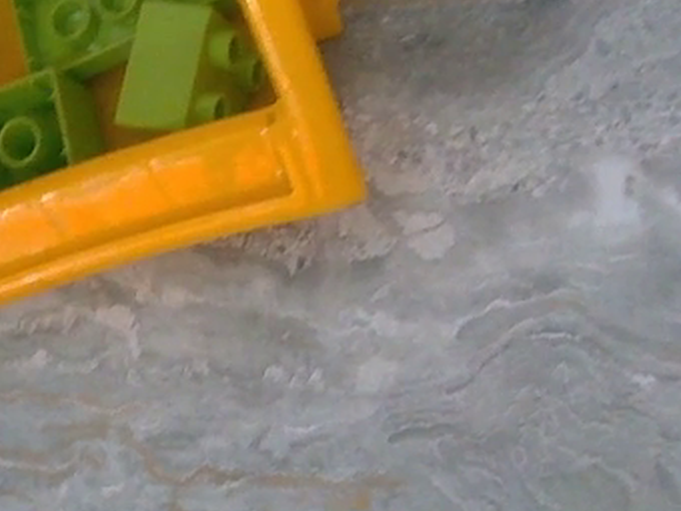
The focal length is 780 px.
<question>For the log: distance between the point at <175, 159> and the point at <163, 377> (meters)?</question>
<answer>My estimate is 0.07 meters.</answer>
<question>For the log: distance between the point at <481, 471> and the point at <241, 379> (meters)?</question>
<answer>My estimate is 0.07 meters.</answer>
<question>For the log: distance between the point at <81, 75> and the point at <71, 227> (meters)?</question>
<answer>My estimate is 0.06 meters.</answer>
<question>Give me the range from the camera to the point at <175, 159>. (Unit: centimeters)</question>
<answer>Maybe 18 centimeters.</answer>
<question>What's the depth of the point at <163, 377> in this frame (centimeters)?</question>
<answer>Approximately 22 centimeters.</answer>
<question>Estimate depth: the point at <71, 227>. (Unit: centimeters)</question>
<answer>Maybe 18 centimeters.</answer>
